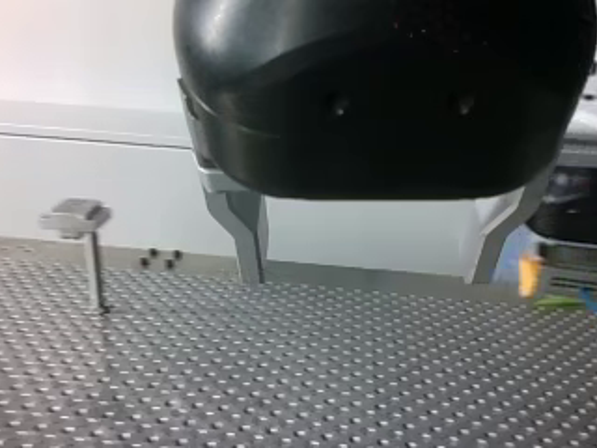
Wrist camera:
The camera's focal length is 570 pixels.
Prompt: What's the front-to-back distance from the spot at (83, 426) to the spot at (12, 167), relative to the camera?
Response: by 77.7 cm

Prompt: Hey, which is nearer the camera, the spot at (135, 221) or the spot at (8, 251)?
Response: Should be the spot at (8, 251).

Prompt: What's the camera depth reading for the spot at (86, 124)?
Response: It's roughly 119.3 cm from the lens.

